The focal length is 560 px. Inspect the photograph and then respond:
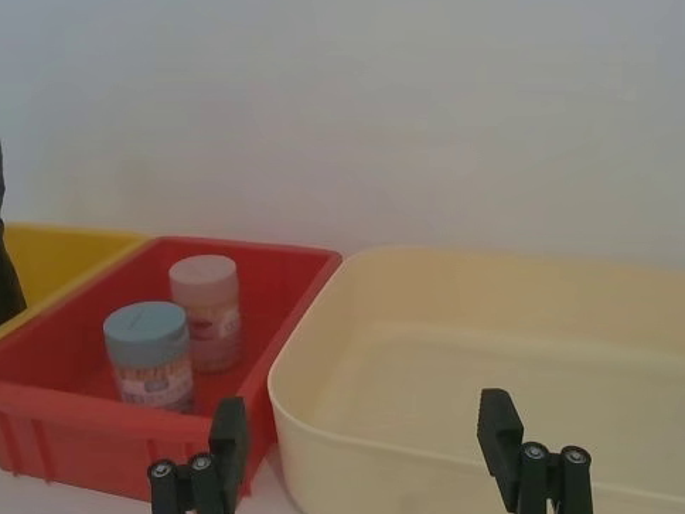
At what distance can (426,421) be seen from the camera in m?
0.379

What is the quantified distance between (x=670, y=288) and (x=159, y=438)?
385 millimetres

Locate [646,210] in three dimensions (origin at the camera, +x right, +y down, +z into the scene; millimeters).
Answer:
(253, -39, 464)

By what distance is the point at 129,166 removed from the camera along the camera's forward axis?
58.3 cm

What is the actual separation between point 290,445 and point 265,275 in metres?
0.248

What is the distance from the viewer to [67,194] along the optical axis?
61.2cm

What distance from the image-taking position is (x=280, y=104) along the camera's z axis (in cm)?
52.7

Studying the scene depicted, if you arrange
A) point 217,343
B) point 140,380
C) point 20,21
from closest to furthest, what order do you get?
point 140,380
point 217,343
point 20,21

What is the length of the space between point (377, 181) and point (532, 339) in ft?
0.658

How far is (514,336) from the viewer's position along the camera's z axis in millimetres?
462

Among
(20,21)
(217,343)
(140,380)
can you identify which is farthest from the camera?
(20,21)

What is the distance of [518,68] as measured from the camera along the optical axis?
0.453m

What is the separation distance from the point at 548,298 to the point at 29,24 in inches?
21.40

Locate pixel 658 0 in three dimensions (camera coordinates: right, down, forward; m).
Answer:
(0.227, -0.184, 0.407)

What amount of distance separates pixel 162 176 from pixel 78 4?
6.76 inches

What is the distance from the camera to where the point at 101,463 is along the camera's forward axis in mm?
311

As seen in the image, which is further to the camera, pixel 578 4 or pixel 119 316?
pixel 578 4

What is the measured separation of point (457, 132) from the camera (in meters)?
0.489

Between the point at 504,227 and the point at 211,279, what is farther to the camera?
the point at 504,227

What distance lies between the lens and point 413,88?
19.13 inches

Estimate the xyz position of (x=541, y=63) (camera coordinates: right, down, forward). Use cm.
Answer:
(15.8, -15.3, 44.7)

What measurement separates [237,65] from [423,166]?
7.75 inches

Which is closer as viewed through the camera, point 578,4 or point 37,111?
point 578,4
